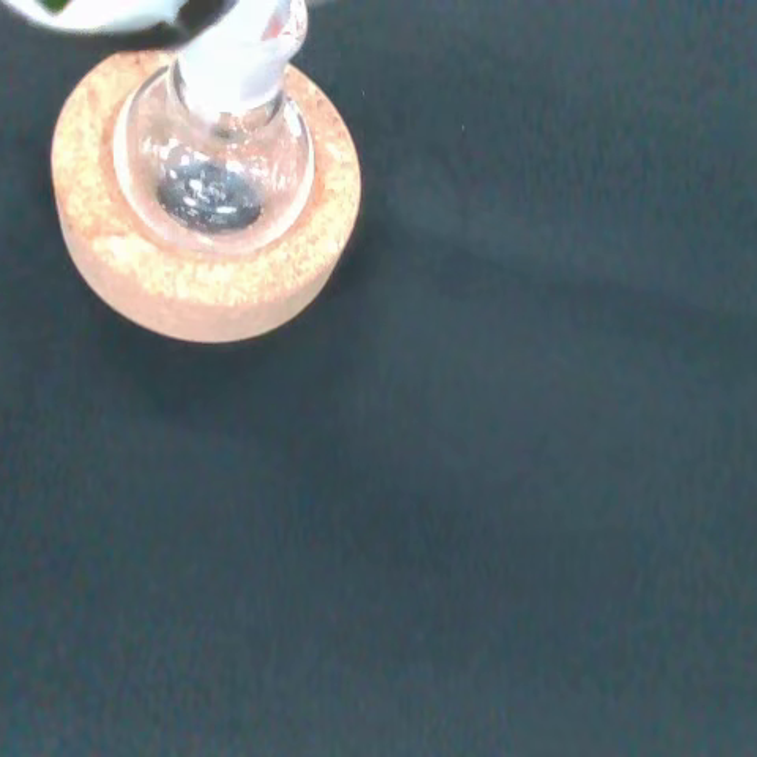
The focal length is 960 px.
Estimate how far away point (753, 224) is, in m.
0.34
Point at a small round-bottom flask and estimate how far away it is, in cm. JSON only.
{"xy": [215, 150], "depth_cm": 23.2}
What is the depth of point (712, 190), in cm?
33.4
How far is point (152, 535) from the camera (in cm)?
25.2
